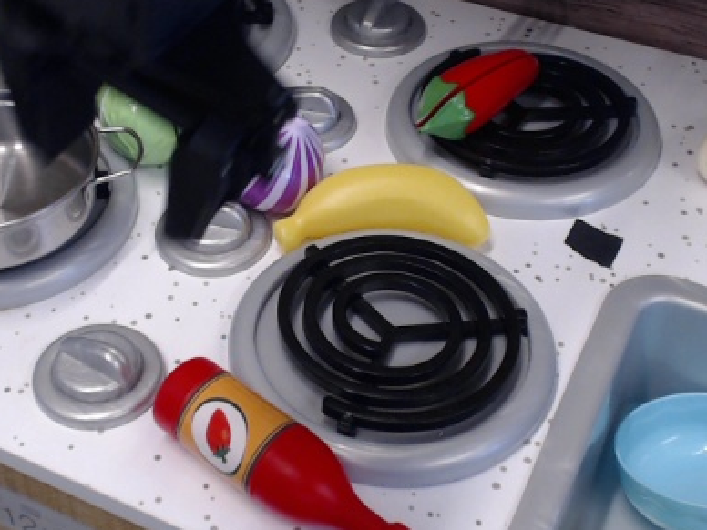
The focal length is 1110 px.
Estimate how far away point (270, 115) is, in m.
0.285
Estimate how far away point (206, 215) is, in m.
0.319
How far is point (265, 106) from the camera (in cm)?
28.5
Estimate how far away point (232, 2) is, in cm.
30.6
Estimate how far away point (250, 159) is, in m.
0.302
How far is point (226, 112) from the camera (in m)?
0.297
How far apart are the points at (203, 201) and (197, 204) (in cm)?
0.4
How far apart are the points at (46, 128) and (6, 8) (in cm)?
4.4
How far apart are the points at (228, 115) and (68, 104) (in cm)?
7.6
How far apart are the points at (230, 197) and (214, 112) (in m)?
0.050
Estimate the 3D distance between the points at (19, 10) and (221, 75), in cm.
6.7
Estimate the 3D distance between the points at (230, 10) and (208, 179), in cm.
4.7
